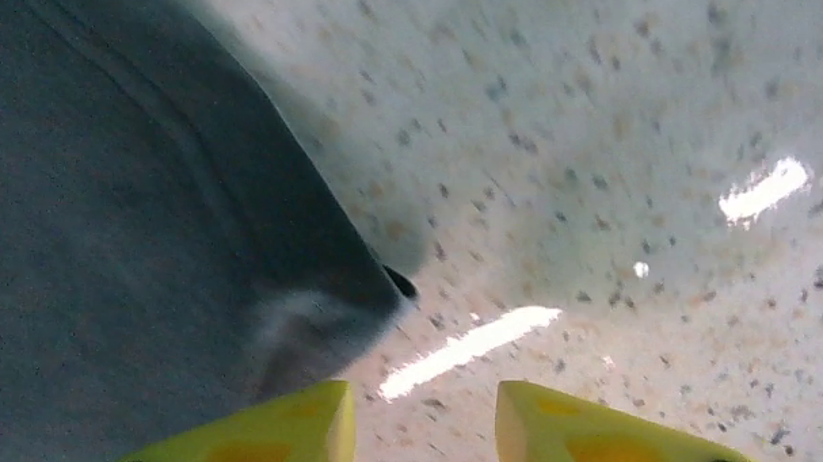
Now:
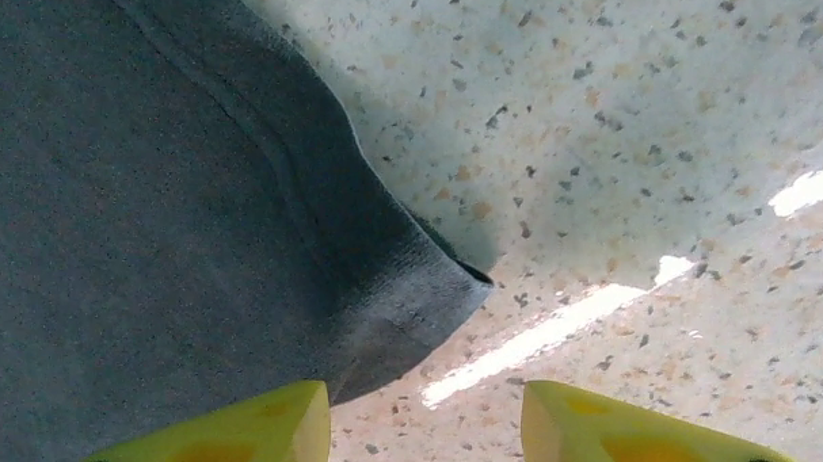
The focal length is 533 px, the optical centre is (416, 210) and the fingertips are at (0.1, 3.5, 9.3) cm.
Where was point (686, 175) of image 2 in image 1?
[601, 201]
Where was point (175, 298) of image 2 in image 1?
[75, 296]
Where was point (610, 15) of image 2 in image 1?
[524, 31]
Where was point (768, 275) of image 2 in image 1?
[681, 305]
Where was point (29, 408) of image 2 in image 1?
out of view
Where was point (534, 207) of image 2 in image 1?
[449, 228]
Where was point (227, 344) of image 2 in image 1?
[133, 344]
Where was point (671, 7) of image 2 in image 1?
[586, 26]
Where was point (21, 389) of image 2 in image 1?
out of view
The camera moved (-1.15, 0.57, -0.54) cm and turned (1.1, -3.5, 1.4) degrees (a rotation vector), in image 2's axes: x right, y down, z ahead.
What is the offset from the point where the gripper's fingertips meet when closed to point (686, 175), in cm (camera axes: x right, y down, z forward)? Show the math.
In image 1: (601, 201)
Lens distortion: small
Without the rotation = (601, 201) rotated by (-1.1, 3.5, -1.4) degrees = (638, 206)
Disparity in x = 638 - 686 = -48 px
Pixels from centre = 638 - 416 = 222 px
Depth = (focal length * move right - pixels from centre * move ahead) / disparity = (533 * (-1.15) - 222 * (-0.54)) / (-48) = (-612.95 - (-119.88)) / (-48) = -493.07 / (-48) = 10.3 cm
Right of the camera = (x - centre x) * depth / focal length = (686 - 416) * 10.3 / 533 = 5.2 cm
Down from the camera = (y - centre y) * depth / focal length = (175 - 210) * 10.3 / 533 = -0.7 cm
Offset = (right, down, depth) - fingertips = (5.2, -0.7, 10.3) - (0.1, 3.5, 9.3) = (5.1, -4.2, 1.0) cm
Between the fingers? no
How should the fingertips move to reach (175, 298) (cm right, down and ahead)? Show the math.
In image 1: (75, 296)
Lens distortion: small
Without the rotation = (75, 296) rotated by (-1.1, 3.5, -1.4) degrees = (120, 311)
Disparity in x = 120 - 175 = -55 px
Pixels from centre = 120 - 416 = -296 px
Depth = (focal length * move right - pixels from centre * move ahead) / disparity = (533 * (-1.15) - (-296) * (-0.54)) / (-55) = (-612.95 - 159.84) / (-55) = -772.79 / (-55) = 14.1 cm
Right of the camera = (x - centre x) * depth / focal length = (175 - 416) * 14.1 / 533 = -6.4 cm
Down from the camera = (y - centre y) * depth / focal length = (298 - 210) * 14.1 / 533 = 2.3 cm
Offset = (right, down, depth) - fingertips = (-6.4, 2.3, 14.1) - (0.1, 3.5, 9.3) = (-6.5, -1.2, 4.8) cm
Between the fingers? no
